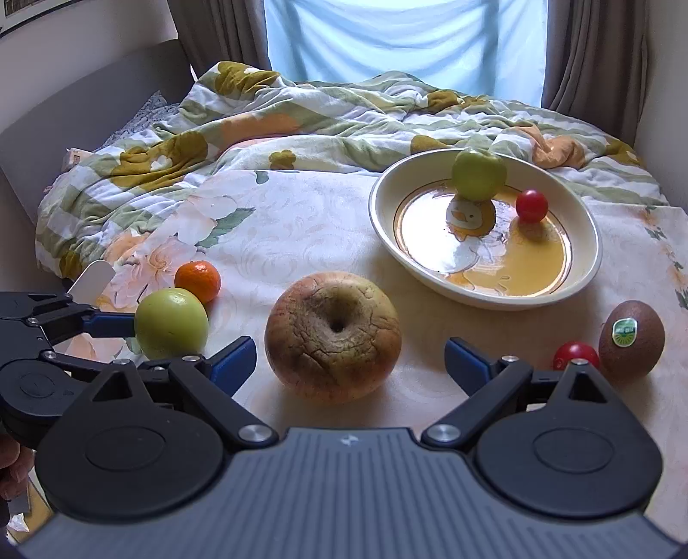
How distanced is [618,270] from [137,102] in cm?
156.3

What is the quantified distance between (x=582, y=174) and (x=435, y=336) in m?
0.755

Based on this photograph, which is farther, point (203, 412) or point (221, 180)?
point (221, 180)

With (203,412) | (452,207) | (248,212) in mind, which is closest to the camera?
(203,412)

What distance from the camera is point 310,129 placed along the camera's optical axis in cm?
82.6

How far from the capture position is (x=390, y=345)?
5.82 inches

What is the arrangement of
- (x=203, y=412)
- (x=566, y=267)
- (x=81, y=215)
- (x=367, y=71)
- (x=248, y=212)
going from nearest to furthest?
(x=203, y=412) < (x=566, y=267) < (x=248, y=212) < (x=81, y=215) < (x=367, y=71)

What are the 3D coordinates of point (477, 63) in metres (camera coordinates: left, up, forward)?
(-0.566, 0.880, 1.121)

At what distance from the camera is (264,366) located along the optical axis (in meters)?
0.192

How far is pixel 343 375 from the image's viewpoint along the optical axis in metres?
0.137

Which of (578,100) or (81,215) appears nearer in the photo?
(81,215)

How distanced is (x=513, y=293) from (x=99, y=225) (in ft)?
3.010

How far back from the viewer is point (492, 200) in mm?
281

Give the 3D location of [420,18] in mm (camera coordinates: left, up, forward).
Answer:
(-312, 1056, 1050)

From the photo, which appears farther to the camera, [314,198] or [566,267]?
[314,198]

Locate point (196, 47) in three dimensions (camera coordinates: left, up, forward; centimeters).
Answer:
(74.0, 105.9, 117.0)

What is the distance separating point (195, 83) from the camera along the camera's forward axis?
36.16 inches

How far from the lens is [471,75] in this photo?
1164 millimetres

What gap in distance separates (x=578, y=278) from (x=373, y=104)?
81.6 cm

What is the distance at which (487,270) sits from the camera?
0.223m

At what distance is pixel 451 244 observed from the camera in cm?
24.5

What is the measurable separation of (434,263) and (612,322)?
5.46 inches

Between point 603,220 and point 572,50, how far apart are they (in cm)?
111.3
